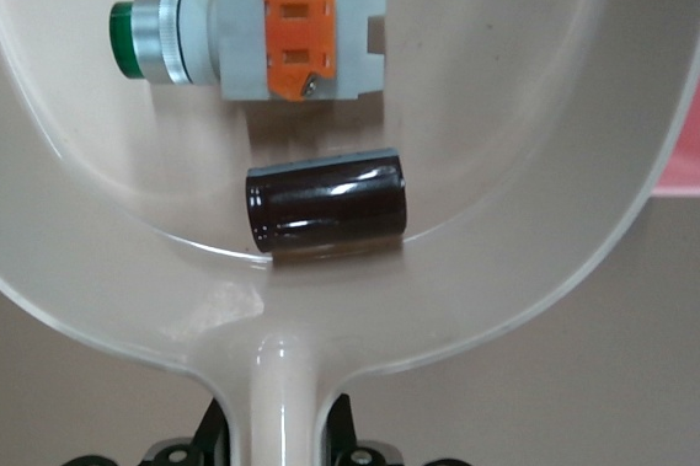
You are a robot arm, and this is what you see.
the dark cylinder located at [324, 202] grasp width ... 3.1 cm
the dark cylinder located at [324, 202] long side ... 5.6 cm
